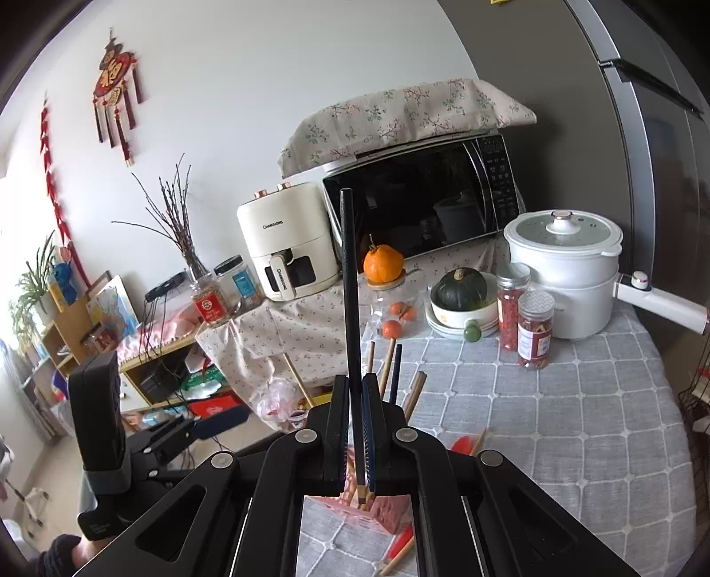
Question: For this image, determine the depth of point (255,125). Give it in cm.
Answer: 70.8 cm

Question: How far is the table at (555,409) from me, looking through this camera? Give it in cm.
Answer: 29.6 cm

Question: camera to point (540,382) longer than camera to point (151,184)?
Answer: no

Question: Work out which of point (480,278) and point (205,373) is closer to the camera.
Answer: point (480,278)

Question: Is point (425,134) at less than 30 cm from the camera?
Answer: no

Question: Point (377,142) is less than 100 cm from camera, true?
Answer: yes

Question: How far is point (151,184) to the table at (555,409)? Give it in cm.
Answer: 133.0 cm

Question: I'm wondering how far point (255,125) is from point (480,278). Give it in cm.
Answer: 83.2 cm

